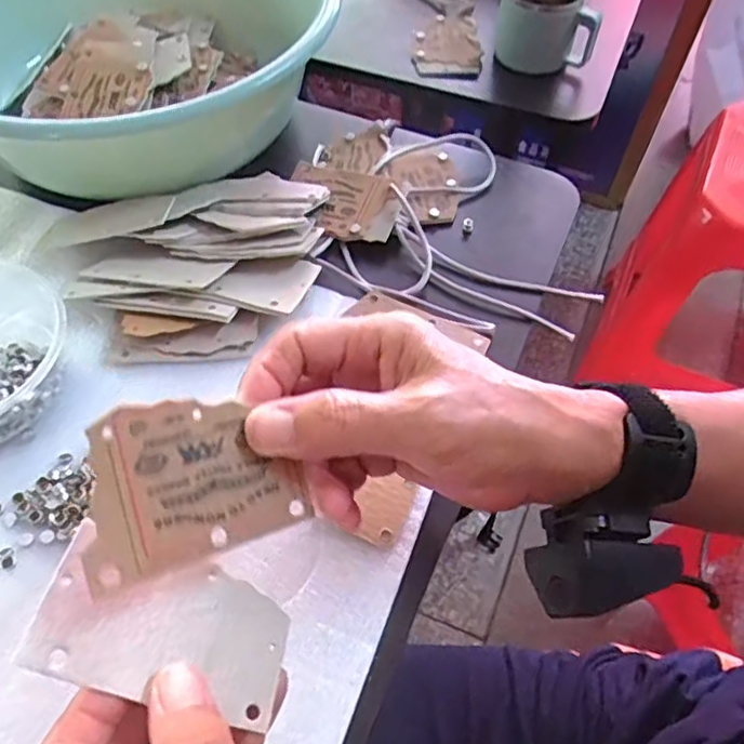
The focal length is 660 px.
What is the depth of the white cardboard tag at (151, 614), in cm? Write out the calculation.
Endpoints: (43, 595), (280, 673)
True span: about 8.7 cm
Apparent span = sqrt((280 - 43)^2 + (673 - 595)^2) = 250 px
Distance from the camera = focal length * true span / apparent span = 660 * 8.7 / 250 = 23.0 cm
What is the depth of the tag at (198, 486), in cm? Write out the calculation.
Endpoints: (90, 507), (312, 507)
True span: about 7.6 cm
Apparent span = 312 - 90 = 222 px
Distance from the camera = focal length * true span / apparent span = 660 * 7.6 / 222 = 22.6 cm
